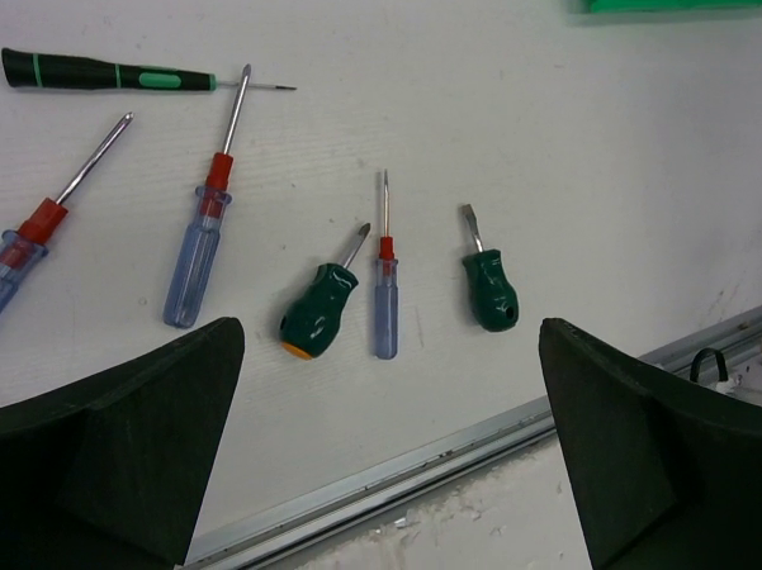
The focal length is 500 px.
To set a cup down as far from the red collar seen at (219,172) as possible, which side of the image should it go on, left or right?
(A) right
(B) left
A
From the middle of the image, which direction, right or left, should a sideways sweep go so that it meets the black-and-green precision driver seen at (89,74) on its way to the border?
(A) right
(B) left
B
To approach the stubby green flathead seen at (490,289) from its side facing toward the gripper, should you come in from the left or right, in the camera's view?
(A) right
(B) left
B
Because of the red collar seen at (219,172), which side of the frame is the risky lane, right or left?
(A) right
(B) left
B
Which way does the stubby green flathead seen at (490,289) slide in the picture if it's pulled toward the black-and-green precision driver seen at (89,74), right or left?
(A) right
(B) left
B
